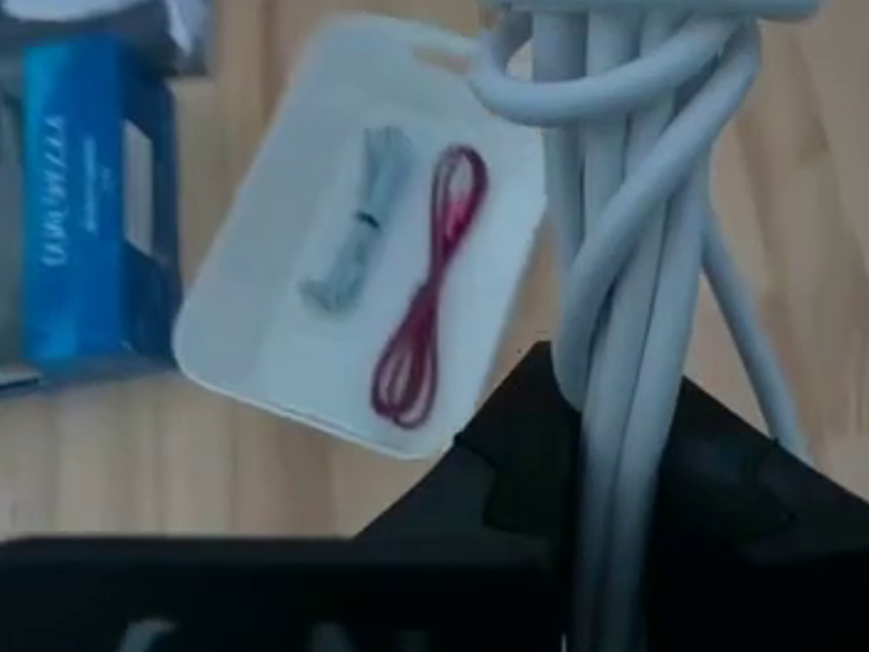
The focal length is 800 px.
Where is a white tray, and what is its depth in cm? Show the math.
Location: (277, 354)
Edges: (245, 179), (518, 281)
Apparent size = sqrt((518 - 245)^2 + (281 - 179)^2) = 291 px
Physical size ≈ 15.0 cm
Depth = focal length * physical size / apparent size = 800 * 15.0 / 291 = 41.2 cm
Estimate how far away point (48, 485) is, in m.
0.412
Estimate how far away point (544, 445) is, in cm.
7.5
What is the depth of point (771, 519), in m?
0.062
